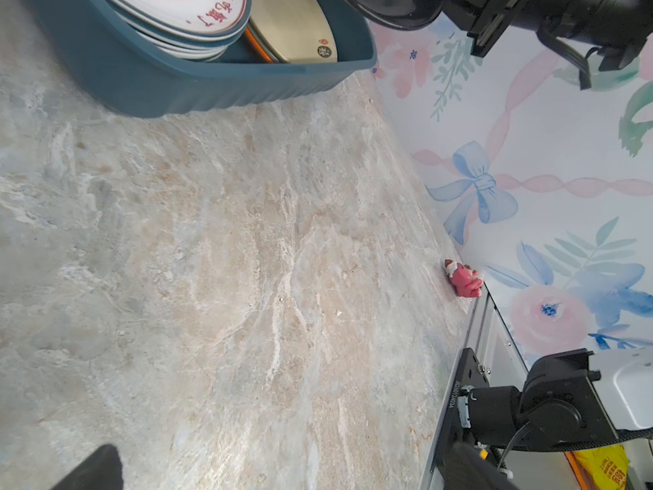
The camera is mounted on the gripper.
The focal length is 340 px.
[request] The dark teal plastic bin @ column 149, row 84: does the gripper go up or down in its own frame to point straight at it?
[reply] up
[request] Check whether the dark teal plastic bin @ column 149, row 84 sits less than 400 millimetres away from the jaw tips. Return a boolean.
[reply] true
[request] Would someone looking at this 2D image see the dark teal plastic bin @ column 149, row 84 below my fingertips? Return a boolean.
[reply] false
